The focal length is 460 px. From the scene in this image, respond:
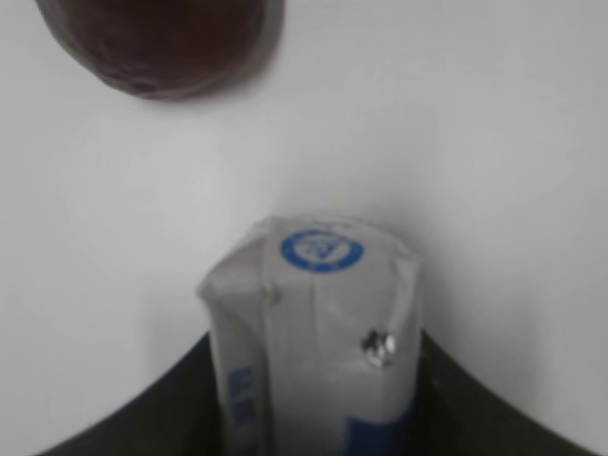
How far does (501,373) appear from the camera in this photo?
0.538 ft

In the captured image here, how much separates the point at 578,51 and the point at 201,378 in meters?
0.16

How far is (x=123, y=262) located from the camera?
167 millimetres

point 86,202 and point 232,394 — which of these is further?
point 86,202

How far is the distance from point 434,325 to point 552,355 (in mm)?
42

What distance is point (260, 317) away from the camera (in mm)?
77

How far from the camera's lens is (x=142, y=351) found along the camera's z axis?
6.56 inches

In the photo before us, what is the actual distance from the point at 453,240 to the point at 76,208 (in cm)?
13.3

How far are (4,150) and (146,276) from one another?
0.07 metres

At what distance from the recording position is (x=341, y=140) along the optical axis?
0.540ft

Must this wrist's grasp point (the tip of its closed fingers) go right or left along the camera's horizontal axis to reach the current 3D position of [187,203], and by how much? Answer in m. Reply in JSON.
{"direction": "left", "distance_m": 0.045}

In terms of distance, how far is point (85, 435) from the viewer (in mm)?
66

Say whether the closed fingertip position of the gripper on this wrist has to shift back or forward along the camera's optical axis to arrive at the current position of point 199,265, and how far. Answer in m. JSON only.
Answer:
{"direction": "forward", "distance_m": 0.047}

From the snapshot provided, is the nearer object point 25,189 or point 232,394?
point 232,394

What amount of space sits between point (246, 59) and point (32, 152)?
0.272ft

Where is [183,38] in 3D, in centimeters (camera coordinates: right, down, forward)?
(-3.4, -4.9, 12.9)

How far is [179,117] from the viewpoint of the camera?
0.17m

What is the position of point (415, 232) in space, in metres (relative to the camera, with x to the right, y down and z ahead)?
(0.038, 0.006, 0.163)

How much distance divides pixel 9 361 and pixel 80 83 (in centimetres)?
10.2

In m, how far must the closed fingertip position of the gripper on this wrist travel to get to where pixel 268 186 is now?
0.06

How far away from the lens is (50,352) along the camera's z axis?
0.549ft

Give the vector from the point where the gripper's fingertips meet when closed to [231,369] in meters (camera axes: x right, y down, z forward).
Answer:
(-0.015, -0.006, -0.041)

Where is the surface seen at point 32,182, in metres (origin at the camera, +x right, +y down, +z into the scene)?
(-0.097, -0.011, 0.167)

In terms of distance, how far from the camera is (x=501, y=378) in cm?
16.4
